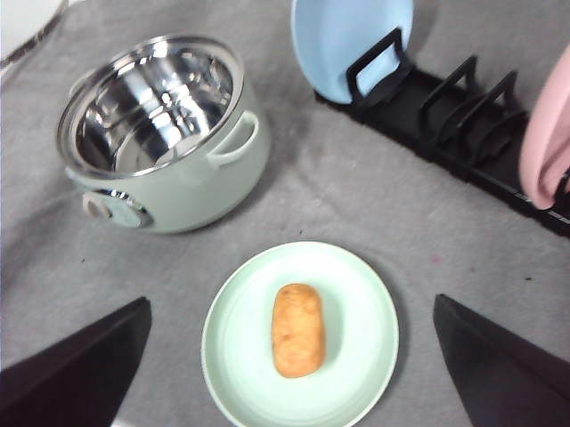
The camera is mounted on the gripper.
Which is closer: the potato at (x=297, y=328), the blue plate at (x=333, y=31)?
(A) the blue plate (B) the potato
B
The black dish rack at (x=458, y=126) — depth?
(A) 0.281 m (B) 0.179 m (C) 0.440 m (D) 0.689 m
C
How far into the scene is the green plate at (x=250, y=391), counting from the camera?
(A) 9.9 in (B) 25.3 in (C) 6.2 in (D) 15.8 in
D
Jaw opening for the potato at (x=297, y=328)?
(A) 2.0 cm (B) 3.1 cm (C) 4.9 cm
C
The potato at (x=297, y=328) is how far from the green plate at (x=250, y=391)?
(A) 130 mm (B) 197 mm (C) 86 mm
C
